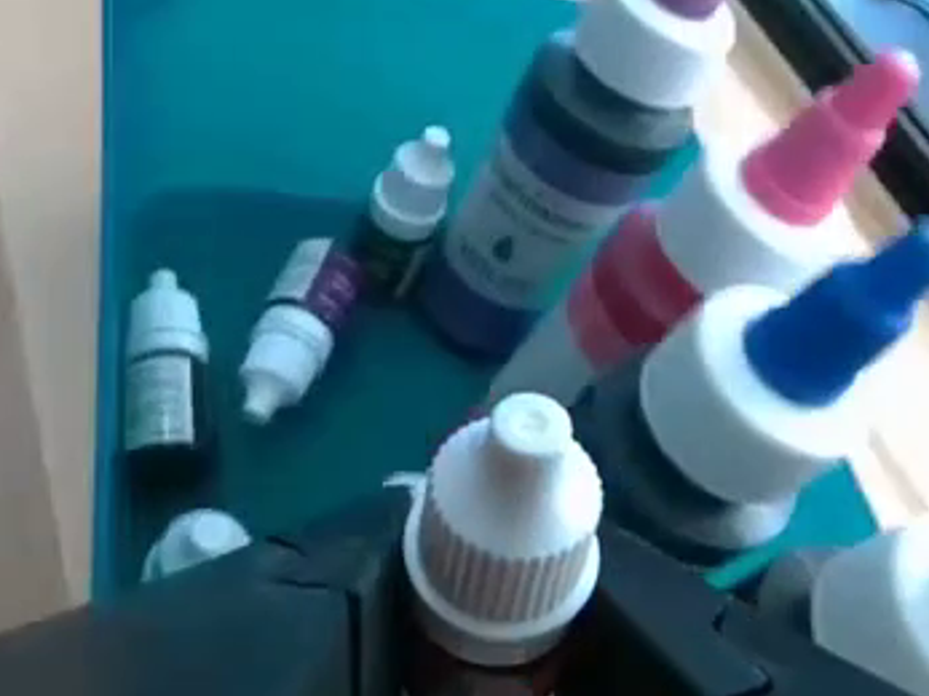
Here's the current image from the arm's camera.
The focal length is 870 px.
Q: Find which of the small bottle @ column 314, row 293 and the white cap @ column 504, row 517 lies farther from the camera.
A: The small bottle
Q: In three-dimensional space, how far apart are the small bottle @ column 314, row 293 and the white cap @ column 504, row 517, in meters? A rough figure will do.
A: 0.13 meters
